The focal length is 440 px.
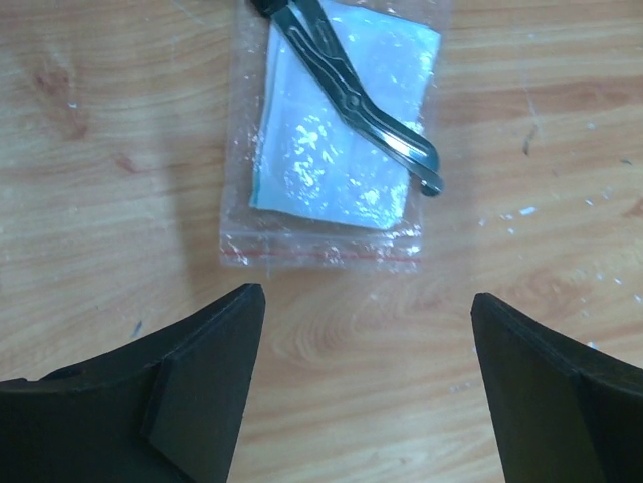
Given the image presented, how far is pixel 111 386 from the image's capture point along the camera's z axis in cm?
6.9

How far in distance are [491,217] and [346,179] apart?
0.079 metres

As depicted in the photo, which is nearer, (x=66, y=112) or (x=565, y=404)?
(x=565, y=404)

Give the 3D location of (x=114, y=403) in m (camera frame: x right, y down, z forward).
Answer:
(-0.031, 0.024, 0.068)

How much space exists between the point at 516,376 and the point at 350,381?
12.9 centimetres

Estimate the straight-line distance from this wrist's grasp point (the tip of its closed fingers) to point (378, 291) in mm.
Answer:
62

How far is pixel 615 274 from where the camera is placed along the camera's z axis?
0.232m

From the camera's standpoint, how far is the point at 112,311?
191mm

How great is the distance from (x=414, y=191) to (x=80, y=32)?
0.471ft

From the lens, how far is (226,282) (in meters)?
0.196

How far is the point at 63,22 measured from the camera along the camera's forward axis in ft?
0.539

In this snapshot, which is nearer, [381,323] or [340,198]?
[340,198]

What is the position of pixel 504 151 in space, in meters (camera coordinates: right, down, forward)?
(0.090, -0.044, 0.203)

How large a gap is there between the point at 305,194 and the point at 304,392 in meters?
0.099

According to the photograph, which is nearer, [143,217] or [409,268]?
[143,217]

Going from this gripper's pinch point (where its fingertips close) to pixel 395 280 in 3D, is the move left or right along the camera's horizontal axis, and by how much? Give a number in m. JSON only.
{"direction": "right", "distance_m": 0.021}

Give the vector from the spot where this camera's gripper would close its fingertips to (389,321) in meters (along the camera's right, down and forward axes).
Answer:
(0.018, 0.020, 0.066)

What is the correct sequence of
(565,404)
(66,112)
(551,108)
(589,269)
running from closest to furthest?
(565,404)
(66,112)
(551,108)
(589,269)

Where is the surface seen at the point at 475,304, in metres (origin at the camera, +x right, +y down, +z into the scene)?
(0.053, 0.021, 0.143)

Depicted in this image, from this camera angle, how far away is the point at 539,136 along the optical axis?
8.06 inches

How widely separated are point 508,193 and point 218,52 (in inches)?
5.77

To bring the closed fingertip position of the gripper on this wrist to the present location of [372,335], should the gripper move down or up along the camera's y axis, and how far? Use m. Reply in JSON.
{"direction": "down", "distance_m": 0.027}

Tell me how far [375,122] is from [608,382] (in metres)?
0.138

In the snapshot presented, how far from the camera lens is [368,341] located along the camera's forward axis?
0.214 m

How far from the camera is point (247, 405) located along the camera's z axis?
21.1cm

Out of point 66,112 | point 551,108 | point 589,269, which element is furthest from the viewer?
point 589,269

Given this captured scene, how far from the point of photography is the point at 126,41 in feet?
0.553
